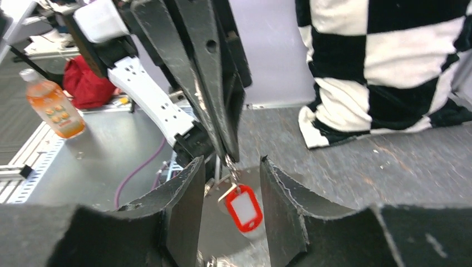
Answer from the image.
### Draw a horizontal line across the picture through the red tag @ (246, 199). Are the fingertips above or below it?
Above

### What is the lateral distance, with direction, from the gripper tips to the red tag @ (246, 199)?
Right by 10 millimeters

